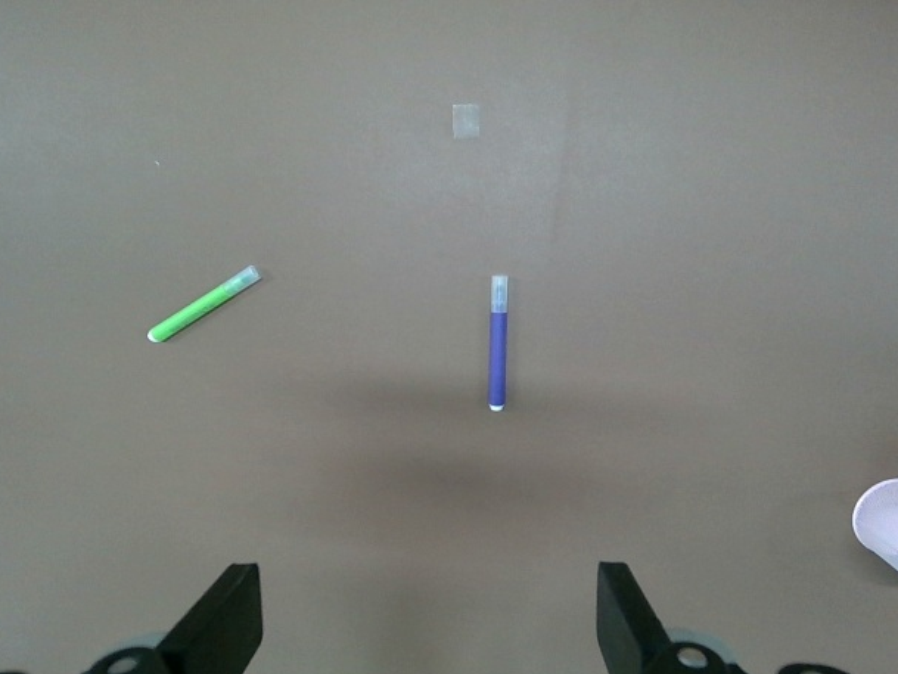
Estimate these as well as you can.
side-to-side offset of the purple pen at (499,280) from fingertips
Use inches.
1.6 inches to the right
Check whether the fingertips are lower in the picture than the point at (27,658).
no
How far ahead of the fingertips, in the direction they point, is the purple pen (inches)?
15.7 inches
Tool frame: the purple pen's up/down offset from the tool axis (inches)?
4.1 inches up
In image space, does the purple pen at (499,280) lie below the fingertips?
no
